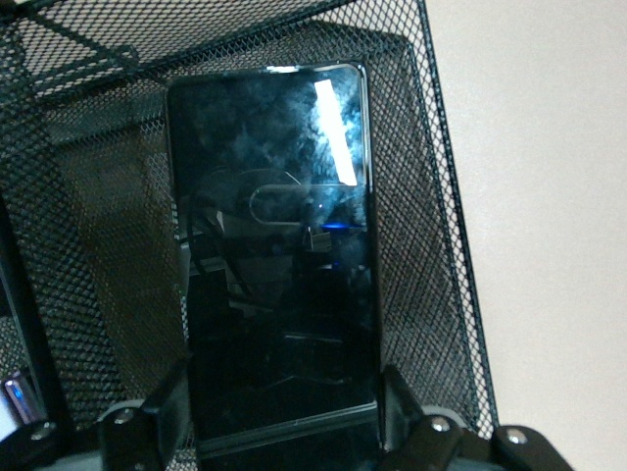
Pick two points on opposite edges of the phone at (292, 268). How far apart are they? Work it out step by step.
Actual size: about 6.3 cm
Endpoints: (184, 275), (375, 264)
Size in the image = sqrt((375 - 184)^2 + (275 - 264)^2) = 191 px
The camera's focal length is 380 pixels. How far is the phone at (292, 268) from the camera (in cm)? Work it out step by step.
Distance from the camera = focal length * actual size / size in the image = 380 * 6.3 / 191 = 12.5 cm
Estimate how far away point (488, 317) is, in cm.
23.5
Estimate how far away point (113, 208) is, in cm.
26.5
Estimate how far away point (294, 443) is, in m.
0.13
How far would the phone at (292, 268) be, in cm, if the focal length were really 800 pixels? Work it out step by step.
Distance from the camera = focal length * actual size / size in the image = 800 * 6.3 / 191 = 26.4 cm
